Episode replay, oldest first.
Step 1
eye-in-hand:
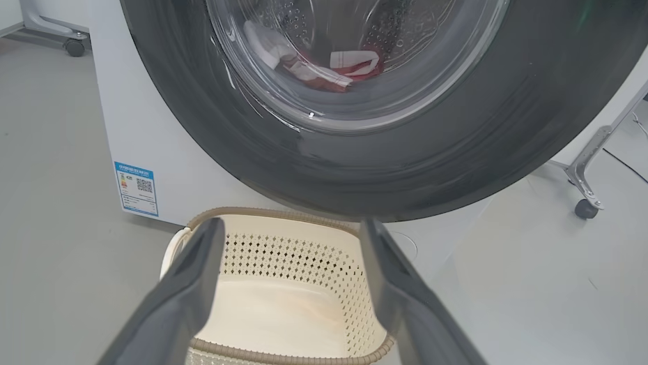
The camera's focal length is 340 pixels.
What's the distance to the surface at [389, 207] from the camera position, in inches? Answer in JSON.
{"estimate_in": 14.3}
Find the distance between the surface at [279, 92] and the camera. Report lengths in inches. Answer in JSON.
{"estimate_in": 16.7}
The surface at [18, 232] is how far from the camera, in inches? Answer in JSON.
{"estimate_in": 20.1}
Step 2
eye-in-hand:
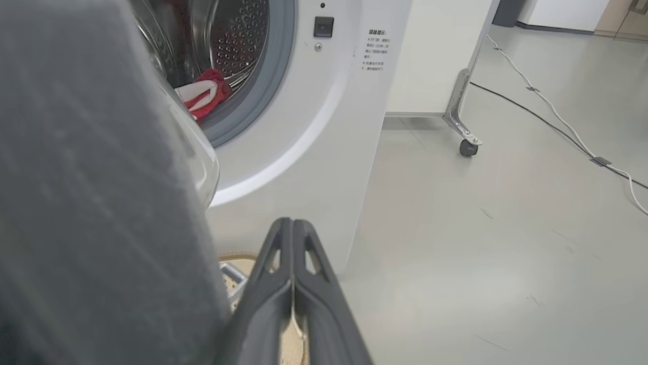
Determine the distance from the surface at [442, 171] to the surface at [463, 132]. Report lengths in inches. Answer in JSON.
{"estimate_in": 7.5}
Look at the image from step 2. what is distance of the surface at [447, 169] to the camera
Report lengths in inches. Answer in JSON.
{"estimate_in": 40.5}
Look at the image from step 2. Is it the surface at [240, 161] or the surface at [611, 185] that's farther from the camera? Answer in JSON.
{"estimate": "surface at [611, 185]"}
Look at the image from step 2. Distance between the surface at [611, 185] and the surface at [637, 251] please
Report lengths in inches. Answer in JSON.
{"estimate_in": 11.7}
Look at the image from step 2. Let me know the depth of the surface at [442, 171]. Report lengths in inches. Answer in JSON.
{"estimate_in": 39.9}
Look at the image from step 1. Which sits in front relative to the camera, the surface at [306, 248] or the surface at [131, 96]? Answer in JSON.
{"estimate": "surface at [131, 96]"}
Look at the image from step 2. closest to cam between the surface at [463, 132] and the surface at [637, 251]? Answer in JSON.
{"estimate": "surface at [637, 251]"}
